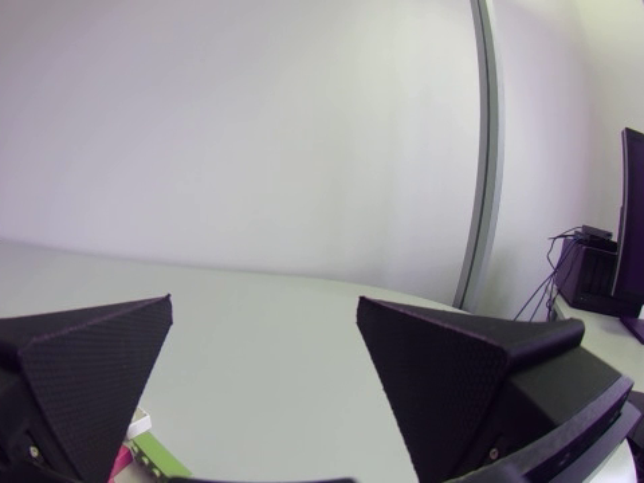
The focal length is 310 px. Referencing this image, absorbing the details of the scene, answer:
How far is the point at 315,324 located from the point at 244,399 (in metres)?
0.246

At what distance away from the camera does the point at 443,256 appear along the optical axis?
0.940 metres

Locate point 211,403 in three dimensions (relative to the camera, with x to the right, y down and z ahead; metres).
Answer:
(-0.117, 0.186, 0.296)

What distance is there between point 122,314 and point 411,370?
8.2 centimetres

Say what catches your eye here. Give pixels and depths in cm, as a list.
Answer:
- lime brick [158, 455]: 17.6 cm

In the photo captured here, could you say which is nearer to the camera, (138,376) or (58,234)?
(138,376)

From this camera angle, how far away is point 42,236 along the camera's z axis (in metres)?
0.622

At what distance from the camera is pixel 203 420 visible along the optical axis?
0.265 metres

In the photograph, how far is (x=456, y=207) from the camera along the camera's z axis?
911 millimetres

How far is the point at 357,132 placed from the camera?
78.0 centimetres

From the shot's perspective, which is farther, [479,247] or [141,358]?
[479,247]

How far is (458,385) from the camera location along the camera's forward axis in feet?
0.201

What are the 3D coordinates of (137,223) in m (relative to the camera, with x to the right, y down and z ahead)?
(-0.478, -0.044, 0.693)

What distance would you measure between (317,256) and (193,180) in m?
0.384

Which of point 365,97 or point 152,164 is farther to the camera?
point 365,97

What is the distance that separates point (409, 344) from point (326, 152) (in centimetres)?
73.6

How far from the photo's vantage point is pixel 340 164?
31.07 inches

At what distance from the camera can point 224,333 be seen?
1.504 ft
